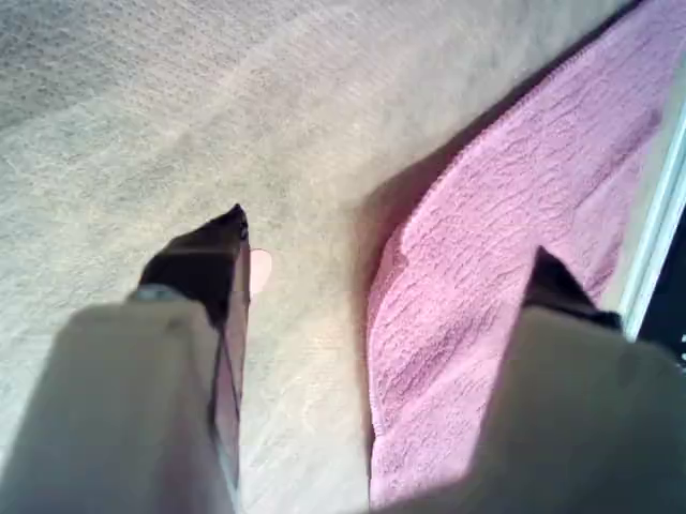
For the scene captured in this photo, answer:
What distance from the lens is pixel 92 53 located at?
0.269ft

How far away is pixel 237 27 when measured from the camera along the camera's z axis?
0.099 meters

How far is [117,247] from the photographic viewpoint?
0.325 ft

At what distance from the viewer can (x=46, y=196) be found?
0.282 feet

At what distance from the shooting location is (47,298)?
0.306 feet

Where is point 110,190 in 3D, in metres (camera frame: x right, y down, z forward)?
(-0.035, -0.013, 0.093)

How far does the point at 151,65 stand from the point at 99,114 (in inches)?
0.45

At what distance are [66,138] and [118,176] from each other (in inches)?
0.42

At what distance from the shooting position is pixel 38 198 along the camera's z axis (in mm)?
85

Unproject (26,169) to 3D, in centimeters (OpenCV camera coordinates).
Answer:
(-4.3, -1.4, 8.2)

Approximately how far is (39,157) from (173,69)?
0.085 ft

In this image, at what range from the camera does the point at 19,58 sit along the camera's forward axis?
0.247 feet

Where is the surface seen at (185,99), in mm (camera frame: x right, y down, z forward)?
(-23, -29, 97)

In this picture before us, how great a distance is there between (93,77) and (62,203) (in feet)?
0.066

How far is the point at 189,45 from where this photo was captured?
9.3 cm

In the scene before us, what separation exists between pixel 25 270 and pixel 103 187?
0.018 m

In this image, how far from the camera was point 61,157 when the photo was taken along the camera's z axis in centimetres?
8.5

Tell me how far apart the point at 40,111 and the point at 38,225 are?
0.058 ft
